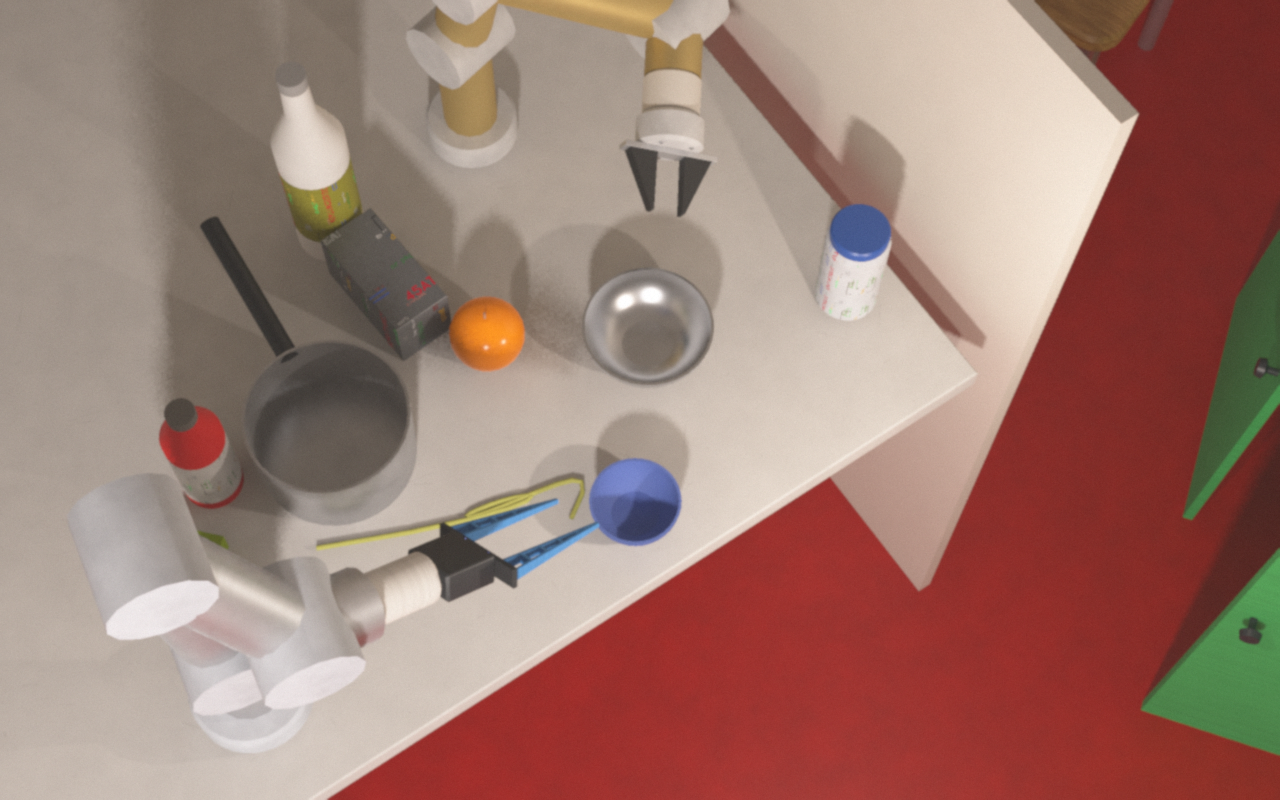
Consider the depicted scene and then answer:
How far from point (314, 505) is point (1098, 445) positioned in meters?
1.381

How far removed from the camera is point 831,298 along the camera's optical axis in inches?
80.07

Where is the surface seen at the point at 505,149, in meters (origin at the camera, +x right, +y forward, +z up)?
(-0.152, 2.141, 0.282)

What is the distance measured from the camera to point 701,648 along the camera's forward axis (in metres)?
2.705

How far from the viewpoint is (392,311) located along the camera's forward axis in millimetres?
1987

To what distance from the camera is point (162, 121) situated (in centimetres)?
217.0

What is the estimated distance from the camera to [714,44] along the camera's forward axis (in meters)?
2.332

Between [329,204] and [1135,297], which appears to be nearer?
[329,204]

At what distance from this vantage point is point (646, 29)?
196.9 centimetres

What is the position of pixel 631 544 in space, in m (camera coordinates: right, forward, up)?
(-0.009, 1.918, -0.146)

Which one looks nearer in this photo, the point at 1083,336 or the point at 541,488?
the point at 541,488

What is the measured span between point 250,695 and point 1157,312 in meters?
1.721

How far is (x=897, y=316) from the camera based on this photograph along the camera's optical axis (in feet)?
6.803

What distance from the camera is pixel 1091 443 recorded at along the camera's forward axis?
2847 millimetres

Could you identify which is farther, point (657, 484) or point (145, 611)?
point (657, 484)

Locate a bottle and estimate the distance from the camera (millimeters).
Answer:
[312,162], 1920 millimeters

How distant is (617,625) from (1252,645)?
0.872m

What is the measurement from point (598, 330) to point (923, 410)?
359mm

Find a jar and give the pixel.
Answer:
(853, 262)
